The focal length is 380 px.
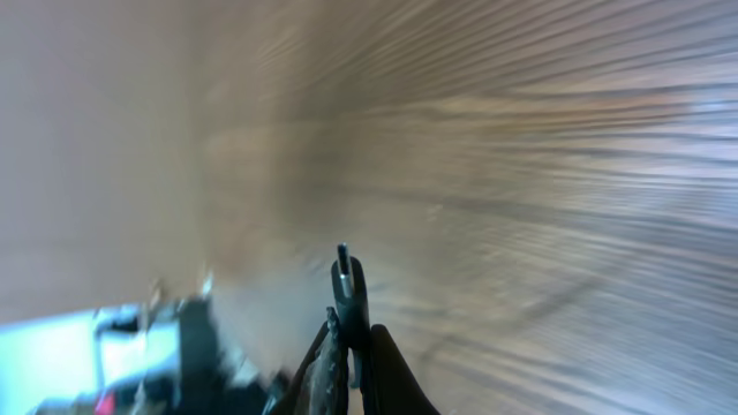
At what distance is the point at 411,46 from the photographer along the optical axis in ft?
1.008

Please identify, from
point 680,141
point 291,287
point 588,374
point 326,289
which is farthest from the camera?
point 291,287

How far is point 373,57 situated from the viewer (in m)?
0.347

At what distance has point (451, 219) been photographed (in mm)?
283

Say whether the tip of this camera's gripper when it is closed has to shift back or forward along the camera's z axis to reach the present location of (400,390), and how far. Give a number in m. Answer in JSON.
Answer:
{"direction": "back", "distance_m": 0.033}

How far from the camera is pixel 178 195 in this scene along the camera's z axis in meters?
0.820

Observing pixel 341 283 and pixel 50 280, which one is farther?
pixel 50 280

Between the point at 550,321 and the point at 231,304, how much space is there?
0.640m

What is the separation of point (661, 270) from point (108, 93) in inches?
35.18

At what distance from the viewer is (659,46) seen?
176 millimetres

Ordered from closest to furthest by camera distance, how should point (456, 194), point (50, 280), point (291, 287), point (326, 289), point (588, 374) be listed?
1. point (588, 374)
2. point (456, 194)
3. point (326, 289)
4. point (291, 287)
5. point (50, 280)

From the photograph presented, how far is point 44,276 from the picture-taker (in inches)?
27.68

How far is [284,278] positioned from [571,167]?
16.07 inches

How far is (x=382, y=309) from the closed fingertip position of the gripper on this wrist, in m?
0.267

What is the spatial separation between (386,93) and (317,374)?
0.298 metres

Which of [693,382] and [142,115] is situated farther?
[142,115]

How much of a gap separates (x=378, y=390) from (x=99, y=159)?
865 mm

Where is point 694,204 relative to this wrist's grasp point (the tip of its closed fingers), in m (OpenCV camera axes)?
(0.150, -0.036, 0.074)

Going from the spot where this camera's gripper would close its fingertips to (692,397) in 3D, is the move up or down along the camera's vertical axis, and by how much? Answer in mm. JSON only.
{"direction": "down", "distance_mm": 54}

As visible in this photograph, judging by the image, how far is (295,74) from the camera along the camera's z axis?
1.539 feet

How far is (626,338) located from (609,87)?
0.131 m

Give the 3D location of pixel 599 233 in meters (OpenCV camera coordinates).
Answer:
(0.126, 0.015, 0.201)

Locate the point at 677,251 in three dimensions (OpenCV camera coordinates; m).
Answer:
(0.147, 0.021, 0.174)

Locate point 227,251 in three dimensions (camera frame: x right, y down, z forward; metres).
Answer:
(-0.270, 0.090, 0.733)

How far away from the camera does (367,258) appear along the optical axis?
0.369 m

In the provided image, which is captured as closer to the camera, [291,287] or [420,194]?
[420,194]

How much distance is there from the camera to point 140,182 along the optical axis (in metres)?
0.778
